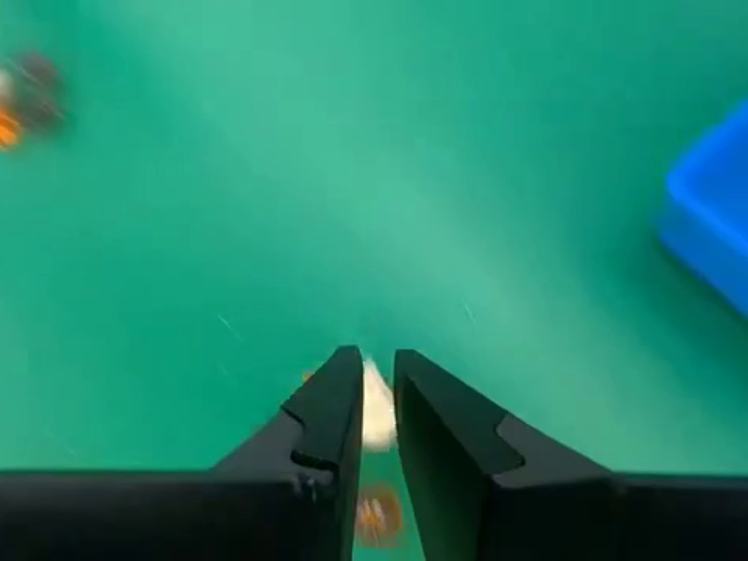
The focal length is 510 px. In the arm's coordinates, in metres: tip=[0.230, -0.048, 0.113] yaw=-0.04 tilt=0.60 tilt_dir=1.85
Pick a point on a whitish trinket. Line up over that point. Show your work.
Whitish trinket: at (376, 401)
Going straight down, the gripper lands at: (412, 379)
Gap right in the picture ≈ -0.015 m
Gap up in the picture ≈ -0.010 m
Picture right, in the arm's axes = (cos(yaw), sin(yaw)) = (cos(-0.04), sin(-0.04)) = (0.999, -0.040)
Picture up, in the arm's axes = (-sin(yaw), cos(yaw)) = (0.040, 0.999)
Move = gap right × picture right + gap up × picture up = -0.015 × (0.999, -0.040) + (-0.010) × (0.040, 0.999) = (-0.015, -0.009) m
New position = tip + move = (0.230, -0.048) + (-0.015, -0.009) = (0.215, -0.057) m
Length of the move = √((-0.015)² + (-0.009)²) = 0.017 m
Lined up before moving (within 0.02 m)? 0.017 < 0.02, so yes
